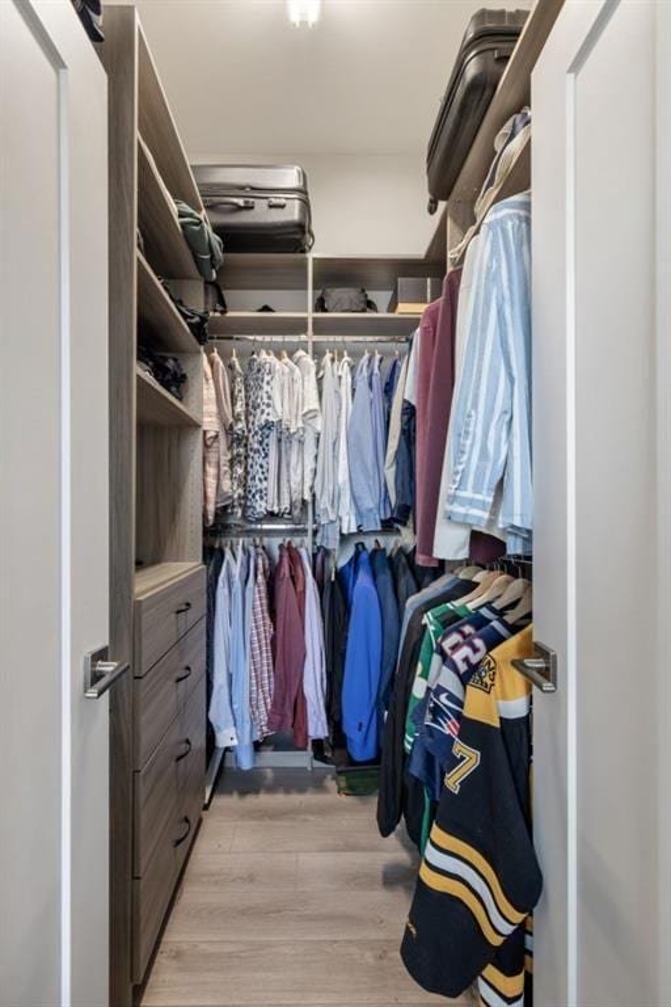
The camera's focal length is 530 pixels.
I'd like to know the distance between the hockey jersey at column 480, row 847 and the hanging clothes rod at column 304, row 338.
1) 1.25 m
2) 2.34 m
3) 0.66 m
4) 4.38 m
2
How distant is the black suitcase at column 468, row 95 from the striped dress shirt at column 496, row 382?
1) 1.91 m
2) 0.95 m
2
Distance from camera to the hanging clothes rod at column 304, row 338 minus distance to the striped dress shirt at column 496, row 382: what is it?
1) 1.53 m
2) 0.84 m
1
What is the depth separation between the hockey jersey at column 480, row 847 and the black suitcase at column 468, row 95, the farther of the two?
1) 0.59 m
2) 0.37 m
2
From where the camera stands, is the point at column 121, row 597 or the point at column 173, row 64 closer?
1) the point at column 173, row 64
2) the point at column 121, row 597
2
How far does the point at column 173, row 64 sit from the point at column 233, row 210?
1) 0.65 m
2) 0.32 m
1
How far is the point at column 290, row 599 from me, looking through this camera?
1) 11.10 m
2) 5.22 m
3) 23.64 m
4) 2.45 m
4
